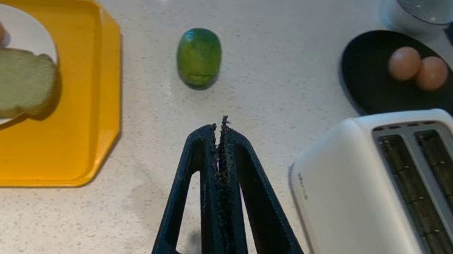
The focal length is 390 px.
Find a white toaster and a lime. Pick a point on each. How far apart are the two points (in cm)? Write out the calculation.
White toaster: pixel (413, 225), depth ~ 34.0 cm
Lime: pixel (198, 56), depth ~ 51.2 cm
Gap across the image ~ 26.5 cm
Depth gap = 51.2 - 34.0 = 17.2 cm
Total distance = sqrt(gap across the image**2 + depth gap**2) = sqrt(26.5**2 + 17.2**2) = 31.6 cm
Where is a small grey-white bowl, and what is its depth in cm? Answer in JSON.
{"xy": [422, 0], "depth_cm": 66.0}
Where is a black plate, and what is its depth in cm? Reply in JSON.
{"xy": [372, 84], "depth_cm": 61.0}
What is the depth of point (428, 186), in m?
0.36
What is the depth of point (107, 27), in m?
0.54
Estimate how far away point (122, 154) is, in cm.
49.6
